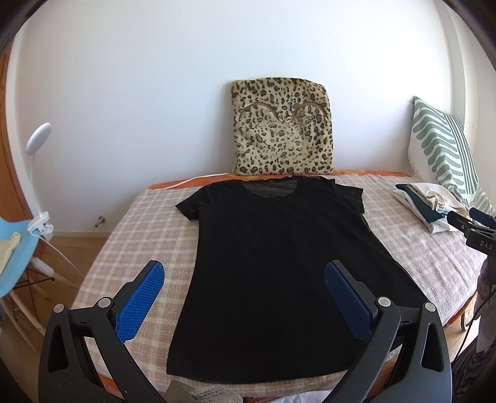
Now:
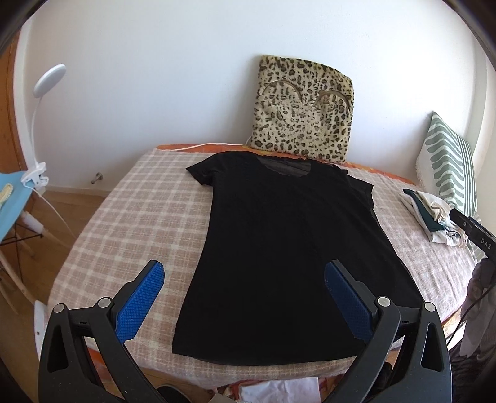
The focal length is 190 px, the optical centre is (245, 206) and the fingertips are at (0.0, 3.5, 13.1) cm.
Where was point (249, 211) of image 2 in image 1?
[233, 240]
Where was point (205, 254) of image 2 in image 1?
[194, 284]
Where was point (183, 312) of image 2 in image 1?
[176, 338]
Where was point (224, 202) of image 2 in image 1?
[210, 234]
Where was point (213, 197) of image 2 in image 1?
[199, 231]
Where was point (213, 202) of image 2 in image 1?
[200, 236]
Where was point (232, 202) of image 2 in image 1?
[217, 233]
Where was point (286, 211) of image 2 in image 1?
[270, 234]
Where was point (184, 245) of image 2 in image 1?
[175, 278]
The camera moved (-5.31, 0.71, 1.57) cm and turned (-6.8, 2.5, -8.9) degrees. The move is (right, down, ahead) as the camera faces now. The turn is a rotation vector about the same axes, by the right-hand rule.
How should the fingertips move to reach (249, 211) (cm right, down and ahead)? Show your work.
Same point in image 1: (233, 240)
Lens distortion: small
Without the rotation = (233, 240) rotated by (6.8, -2.5, 8.9) degrees = (222, 214)
Parallax in x = 222 - 249 = -27 px
Pixels from centre = 222 - 245 = -23 px
Depth = (focal length * move right - pixels from centre * move ahead) / parallax = (190 * (-5.31) - (-23) * 1.57) / (-27) = (-1008.9 - (-36.11)) / (-27) = -972.79 / (-27) = 36.0 cm
Right of the camera ≈ 0.8 cm
Down from the camera ≈ 1.1 cm
Offset = (right, down, depth) - fingertips = (0.8, 1.1, 36.0) - (0.0, 3.5, 13.1) = (0.8, -2.4, 22.9) cm
Would the fingertips close on that exact spot? no
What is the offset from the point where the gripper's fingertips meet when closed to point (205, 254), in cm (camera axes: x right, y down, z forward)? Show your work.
Same point in image 1: (194, 284)
Lens distortion: too large to triangulate
Depth by eye ≈ 27.6 cm
Right of the camera ≈ -6.0 cm
Down from the camera ≈ 7.3 cm
Offset = (right, down, depth) - fingertips = (-6.0, 7.3, 27.6) - (0.0, 3.5, 13.1) = (-6.0, 3.8, 14.5) cm
Would the fingertips close on that exact spot? no
